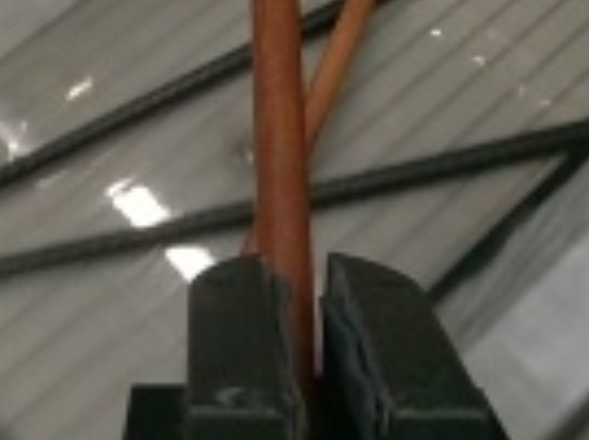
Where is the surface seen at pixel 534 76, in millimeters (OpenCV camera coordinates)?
(64, -39, 267)

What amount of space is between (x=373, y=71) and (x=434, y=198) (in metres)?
0.04

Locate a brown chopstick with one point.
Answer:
(268, 2)

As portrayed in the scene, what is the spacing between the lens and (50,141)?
0.25 meters

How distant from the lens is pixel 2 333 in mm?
224

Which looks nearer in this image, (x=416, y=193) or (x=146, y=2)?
(x=416, y=193)

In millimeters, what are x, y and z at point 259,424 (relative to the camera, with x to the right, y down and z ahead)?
(-3, 16, 72)

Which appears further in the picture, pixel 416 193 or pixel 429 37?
pixel 429 37

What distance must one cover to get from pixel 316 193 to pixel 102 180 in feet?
0.18

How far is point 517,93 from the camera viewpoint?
264 millimetres

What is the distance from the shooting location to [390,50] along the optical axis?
27.1 cm

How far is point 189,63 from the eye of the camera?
0.877 ft

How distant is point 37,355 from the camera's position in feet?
0.73

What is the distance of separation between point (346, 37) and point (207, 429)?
19.8cm

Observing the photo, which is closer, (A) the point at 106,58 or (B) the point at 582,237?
(B) the point at 582,237

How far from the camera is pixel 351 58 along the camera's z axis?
0.844 ft

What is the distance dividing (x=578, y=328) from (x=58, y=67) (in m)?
0.15

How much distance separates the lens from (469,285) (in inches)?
6.31
